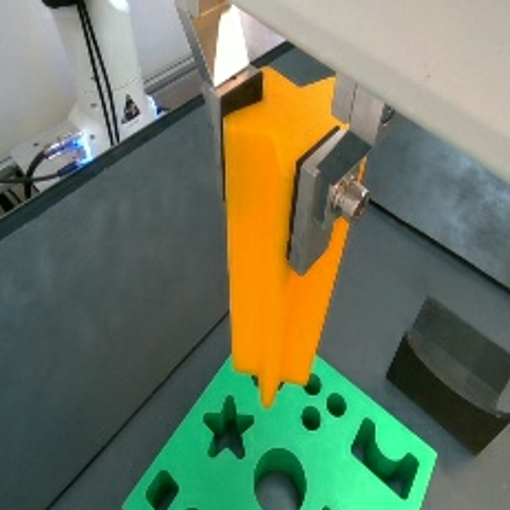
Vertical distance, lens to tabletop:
41 cm
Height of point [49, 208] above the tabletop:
16 cm
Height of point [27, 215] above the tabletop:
16 cm
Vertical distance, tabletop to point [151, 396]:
0 cm
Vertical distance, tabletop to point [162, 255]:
9 cm
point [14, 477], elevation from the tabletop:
4 cm
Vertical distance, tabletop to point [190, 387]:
0 cm
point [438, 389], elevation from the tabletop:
4 cm
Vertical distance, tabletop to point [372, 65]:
38 cm
